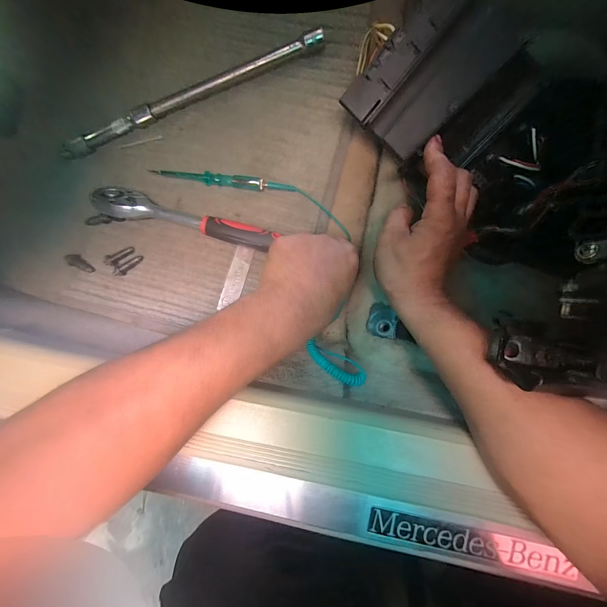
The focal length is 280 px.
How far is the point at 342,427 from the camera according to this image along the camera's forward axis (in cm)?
22.8

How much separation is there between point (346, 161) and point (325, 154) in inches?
1.08

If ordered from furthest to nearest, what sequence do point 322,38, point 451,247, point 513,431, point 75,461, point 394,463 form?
point 322,38
point 451,247
point 394,463
point 513,431
point 75,461

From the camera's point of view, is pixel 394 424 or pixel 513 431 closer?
pixel 513 431

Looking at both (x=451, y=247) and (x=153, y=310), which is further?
(x=153, y=310)

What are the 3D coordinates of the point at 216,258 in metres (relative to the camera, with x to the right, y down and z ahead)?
(-0.110, -0.057, 0.352)

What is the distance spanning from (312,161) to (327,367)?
0.25 meters

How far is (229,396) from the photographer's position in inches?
7.95

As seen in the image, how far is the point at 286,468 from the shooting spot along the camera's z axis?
0.22m

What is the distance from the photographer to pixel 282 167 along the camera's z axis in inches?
13.97

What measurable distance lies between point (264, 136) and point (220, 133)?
57mm

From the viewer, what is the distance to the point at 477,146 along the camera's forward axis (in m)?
0.28

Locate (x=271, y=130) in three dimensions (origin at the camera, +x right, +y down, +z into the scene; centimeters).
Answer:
(-4.1, -22.0, 35.6)

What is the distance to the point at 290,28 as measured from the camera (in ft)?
1.17

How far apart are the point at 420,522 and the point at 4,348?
0.39m

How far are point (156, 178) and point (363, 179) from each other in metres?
0.26

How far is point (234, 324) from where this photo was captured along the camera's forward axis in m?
0.21

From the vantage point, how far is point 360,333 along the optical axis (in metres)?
0.34

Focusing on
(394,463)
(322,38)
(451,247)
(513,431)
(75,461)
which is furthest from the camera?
(322,38)

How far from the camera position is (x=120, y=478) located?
163mm

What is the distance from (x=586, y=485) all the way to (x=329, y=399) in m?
0.17

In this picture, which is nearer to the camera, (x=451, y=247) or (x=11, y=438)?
(x=11, y=438)

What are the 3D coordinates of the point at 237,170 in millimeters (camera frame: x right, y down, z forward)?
(-85, -173, 360)
